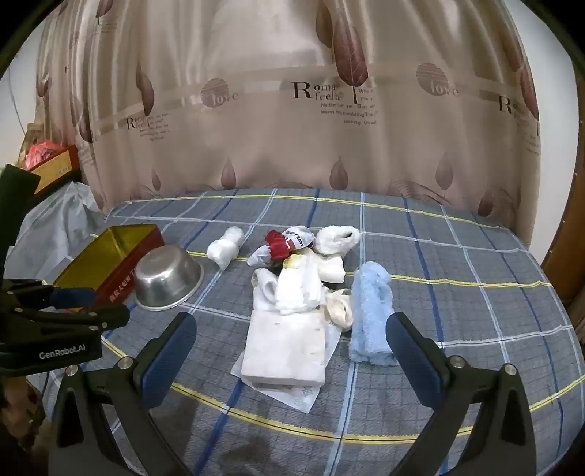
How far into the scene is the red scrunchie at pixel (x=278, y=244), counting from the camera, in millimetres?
253 mm

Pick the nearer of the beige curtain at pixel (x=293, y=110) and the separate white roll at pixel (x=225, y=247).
The separate white roll

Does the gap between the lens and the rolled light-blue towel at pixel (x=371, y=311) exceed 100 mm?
Yep

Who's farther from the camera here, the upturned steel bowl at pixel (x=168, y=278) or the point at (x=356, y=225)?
The point at (x=356, y=225)

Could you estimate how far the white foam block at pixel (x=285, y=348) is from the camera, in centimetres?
18.1 cm

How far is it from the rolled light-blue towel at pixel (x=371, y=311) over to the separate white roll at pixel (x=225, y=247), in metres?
0.228 m

